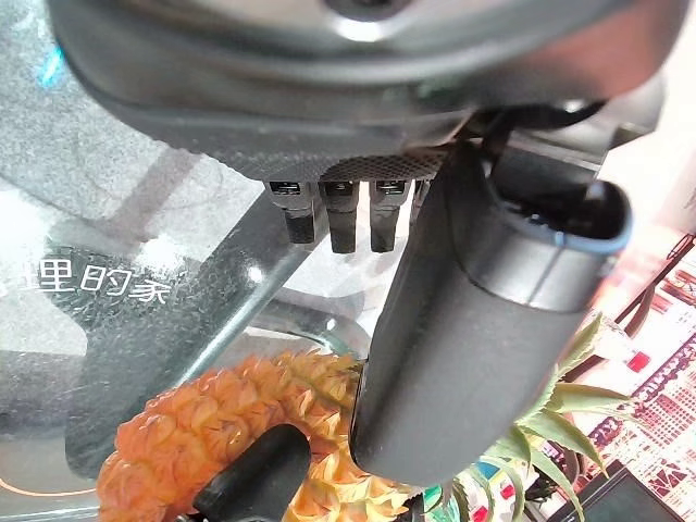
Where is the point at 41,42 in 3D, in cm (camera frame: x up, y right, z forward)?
(10.0, -13.8, 13.7)

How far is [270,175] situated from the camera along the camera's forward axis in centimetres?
10.3

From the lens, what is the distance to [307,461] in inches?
4.73

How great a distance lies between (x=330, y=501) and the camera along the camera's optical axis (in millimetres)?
121

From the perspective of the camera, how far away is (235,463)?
0.357ft

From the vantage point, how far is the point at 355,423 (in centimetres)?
9.5

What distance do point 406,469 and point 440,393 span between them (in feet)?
0.11

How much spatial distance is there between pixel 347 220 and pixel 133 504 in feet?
0.47

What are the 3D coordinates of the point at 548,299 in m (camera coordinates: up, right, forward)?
(-0.004, 0.030, 0.053)

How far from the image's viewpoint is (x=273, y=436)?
0.12 metres

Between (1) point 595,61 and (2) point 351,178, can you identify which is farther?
(2) point 351,178

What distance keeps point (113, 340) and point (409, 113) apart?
264 millimetres

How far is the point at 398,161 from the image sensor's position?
8.9cm

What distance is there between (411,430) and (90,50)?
89 millimetres

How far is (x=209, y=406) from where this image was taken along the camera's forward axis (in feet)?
0.42

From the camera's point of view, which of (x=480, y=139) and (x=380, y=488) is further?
(x=380, y=488)

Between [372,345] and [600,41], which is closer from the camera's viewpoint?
[600,41]
